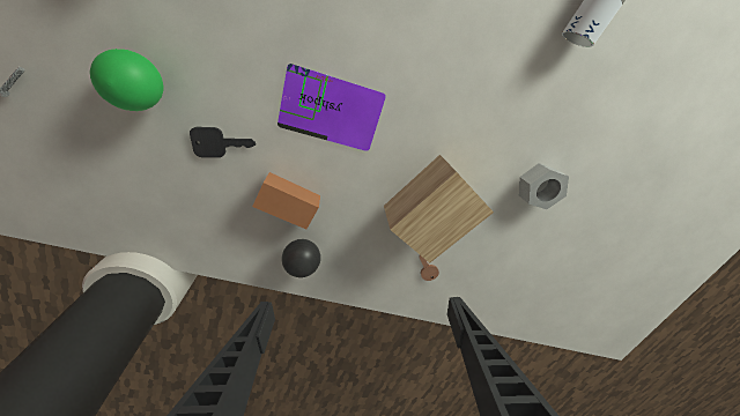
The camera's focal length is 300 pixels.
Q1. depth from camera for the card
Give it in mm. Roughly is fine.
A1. 267

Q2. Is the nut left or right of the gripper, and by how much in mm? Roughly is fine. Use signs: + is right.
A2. 195

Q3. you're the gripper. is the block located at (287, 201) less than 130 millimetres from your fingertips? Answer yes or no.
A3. No

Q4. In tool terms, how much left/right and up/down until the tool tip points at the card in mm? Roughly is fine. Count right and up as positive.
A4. [-28, 42]

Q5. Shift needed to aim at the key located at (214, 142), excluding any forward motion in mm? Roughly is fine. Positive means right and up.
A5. [-131, 15]

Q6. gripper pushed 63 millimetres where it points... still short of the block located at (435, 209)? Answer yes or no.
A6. Yes

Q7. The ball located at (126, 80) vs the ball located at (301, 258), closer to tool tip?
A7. ball located at (301, 258)

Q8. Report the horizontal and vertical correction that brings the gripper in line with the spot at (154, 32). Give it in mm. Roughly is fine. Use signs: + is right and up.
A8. [-157, 99]

